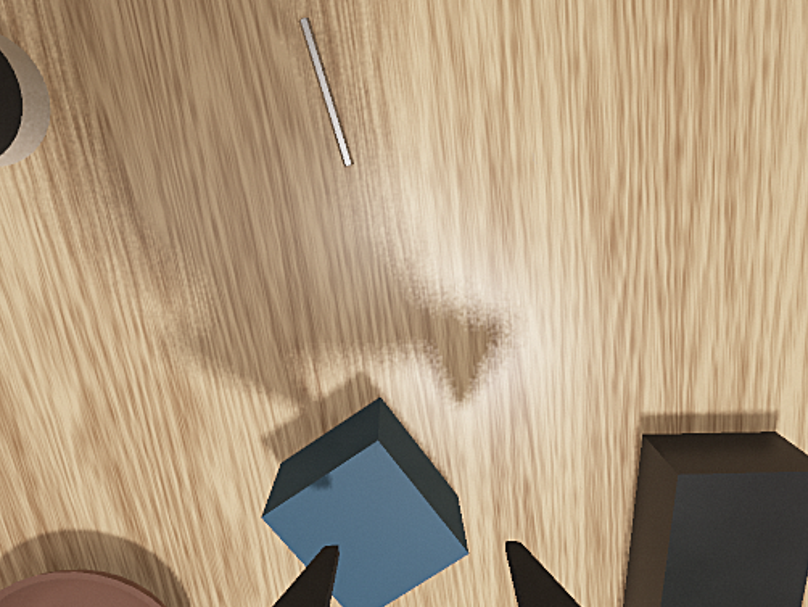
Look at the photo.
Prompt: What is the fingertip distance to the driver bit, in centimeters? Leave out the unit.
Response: 15.1

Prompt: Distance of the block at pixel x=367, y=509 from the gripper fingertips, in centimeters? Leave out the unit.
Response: 3.1

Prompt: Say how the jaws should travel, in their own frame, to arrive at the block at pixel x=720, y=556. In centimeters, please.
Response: right: 11.4, down: 3.1, forward: 3.6

